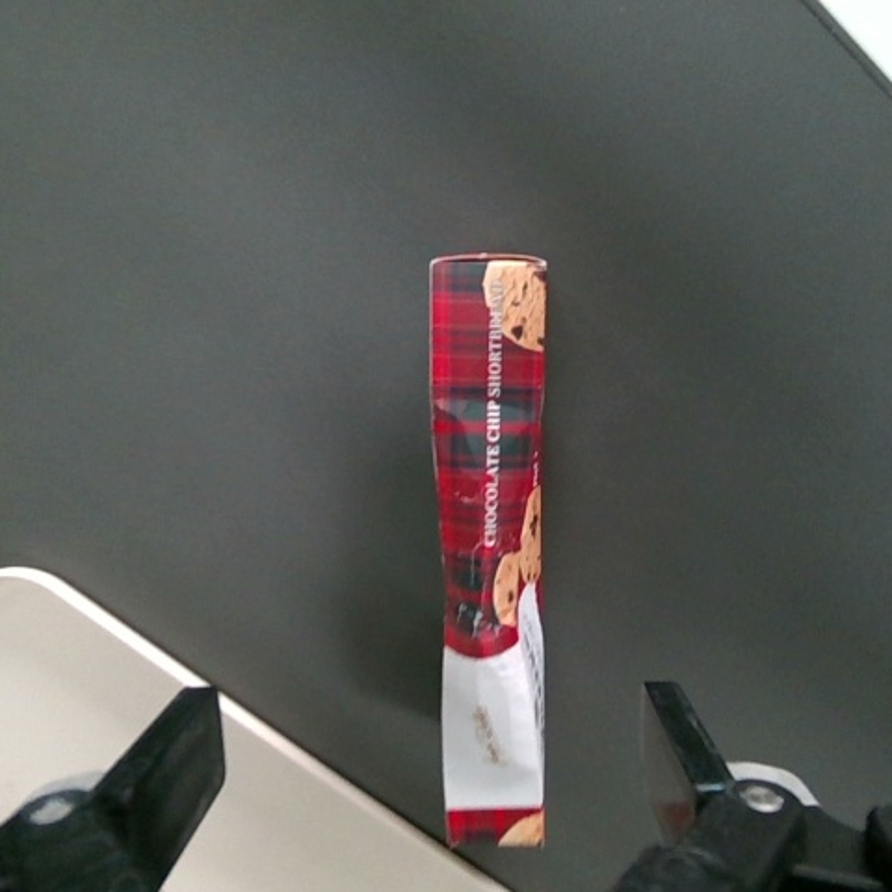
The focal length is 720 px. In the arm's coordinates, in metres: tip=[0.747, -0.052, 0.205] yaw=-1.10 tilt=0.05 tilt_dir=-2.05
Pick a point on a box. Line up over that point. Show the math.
Box: at (489, 541)
Spot straight below the gripper: (436, 535)
Gap right in the picture ≈ 0.020 m
Gap up in the picture ≈ -0.001 m
Picture right, in the arm's axes = (cos(yaw), sin(yaw)) = (cos(-1.10), sin(-1.10)) = (0.454, -0.891)
Picture up, in the arm's axes = (-sin(yaw), cos(yaw)) = (0.891, 0.454)
Move = gap right × picture right + gap up × picture up = 0.020 × (0.454, -0.891) + (-0.001) × (0.891, 0.454) = (0.008, -0.018) m
Goal = tip + move = (0.747, -0.052) + (0.008, -0.018) = (0.755, -0.070) m
Length of the move = √(0.008² + (-0.018)²) = 0.01970 m
Lined up already (within 0.02 m)? 0.01970 < 0.02, so yes
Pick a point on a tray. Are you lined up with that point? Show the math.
Tray: at (28, 707)
Spot straight below the gripper: (436, 535)
Gap right in the picture ≈ -0.214 m
Gap up in the picture ≈ -0.113 m
Picture right, in the arm's axes = (cos(yaw), sin(yaw)) = (cos(-1.10), sin(-1.10)) = (0.454, -0.891)
Picture up, in the arm's axes = (-sin(yaw), cos(yaw)) = (0.891, 0.454)
Move = gap right × picture right + gap up × picture up = -0.214 × (0.454, -0.891) + (-0.113) × (0.891, 0.454) = (-0.198, 0.139) m
Goal = tip + move = (0.747, -0.052) + (-0.198, 0.139) = (0.549, 0.087) m
Length of the move = √((-0.198)² + 0.139²) = 0.242 m
Lined up (within 0.02 m)? 0.242 ≥ 0.02, so no
